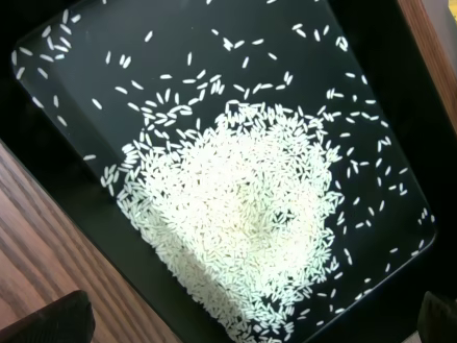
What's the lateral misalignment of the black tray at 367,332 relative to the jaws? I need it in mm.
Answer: right 73
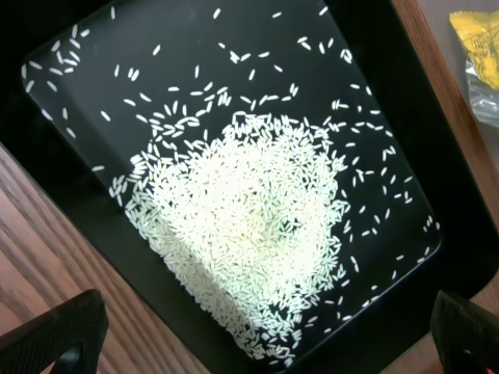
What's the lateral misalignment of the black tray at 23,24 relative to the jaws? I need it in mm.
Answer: left 112
